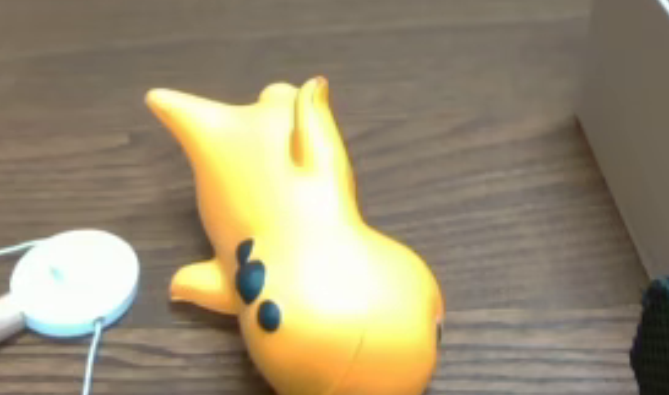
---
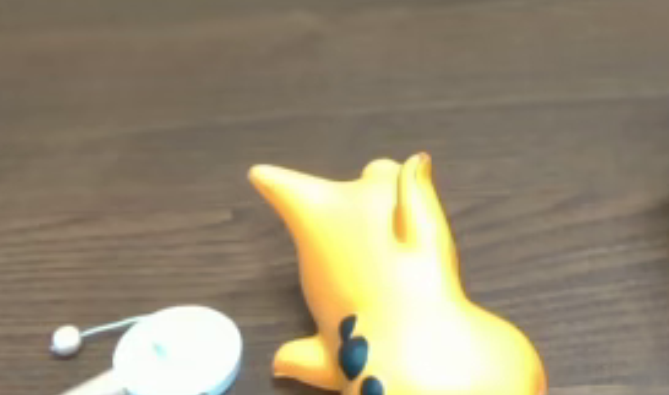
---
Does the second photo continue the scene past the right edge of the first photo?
no
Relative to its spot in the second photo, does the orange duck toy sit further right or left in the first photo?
left
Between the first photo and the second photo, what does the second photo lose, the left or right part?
right
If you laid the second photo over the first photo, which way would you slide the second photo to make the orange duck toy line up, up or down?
up
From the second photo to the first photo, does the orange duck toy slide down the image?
no
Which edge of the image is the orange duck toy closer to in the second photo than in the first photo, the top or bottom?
bottom
